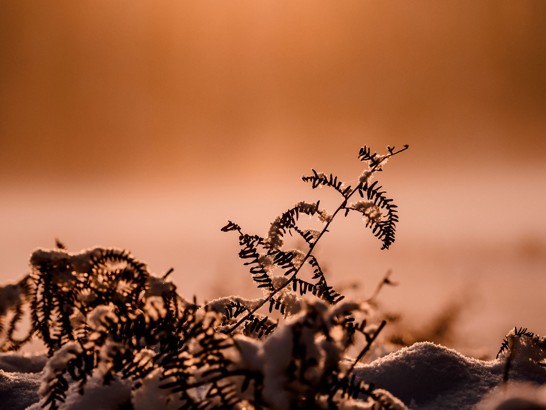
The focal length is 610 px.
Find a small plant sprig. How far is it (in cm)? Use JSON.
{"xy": [295, 260], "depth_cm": 52.9}
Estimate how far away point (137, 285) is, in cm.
45.1
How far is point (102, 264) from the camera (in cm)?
46.4
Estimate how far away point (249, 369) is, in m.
0.363
